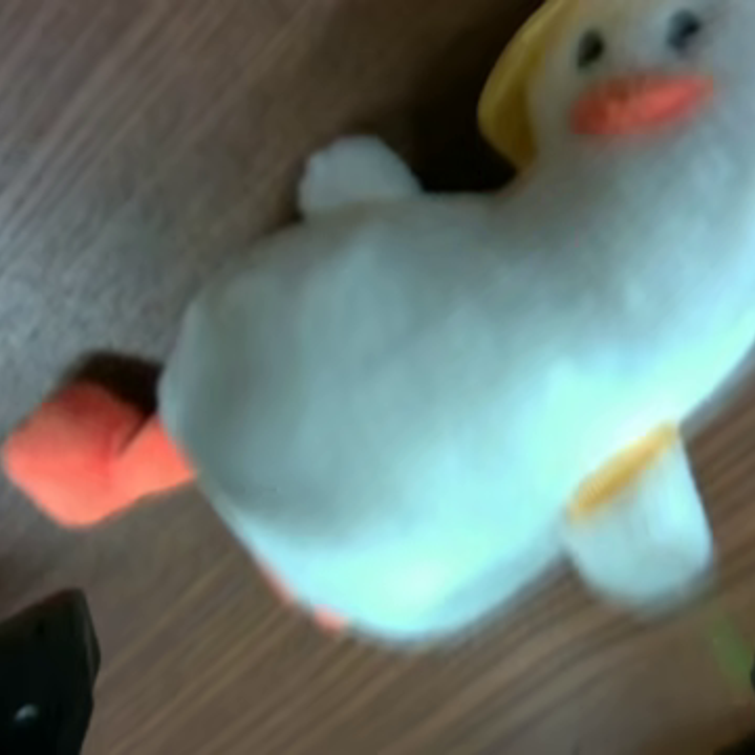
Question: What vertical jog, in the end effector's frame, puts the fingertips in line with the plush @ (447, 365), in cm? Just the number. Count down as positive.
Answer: -3.4

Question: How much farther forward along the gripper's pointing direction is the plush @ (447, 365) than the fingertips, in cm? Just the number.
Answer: 1.2

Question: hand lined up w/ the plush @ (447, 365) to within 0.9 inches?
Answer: no

